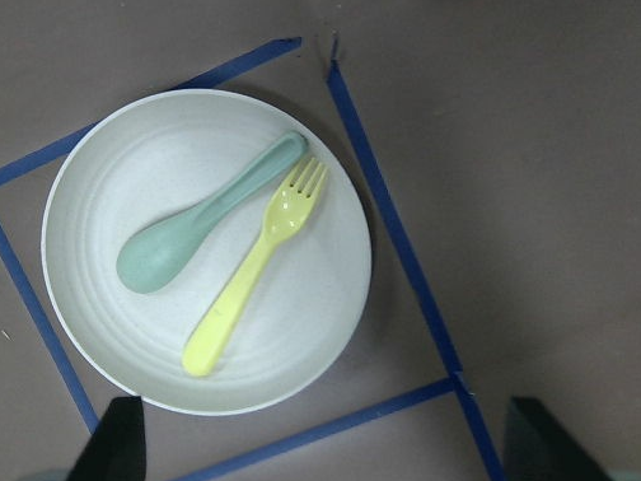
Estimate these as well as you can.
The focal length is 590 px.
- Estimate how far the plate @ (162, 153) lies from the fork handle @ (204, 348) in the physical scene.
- roughly 4.8 in
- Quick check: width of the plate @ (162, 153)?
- roughly 7.9 in
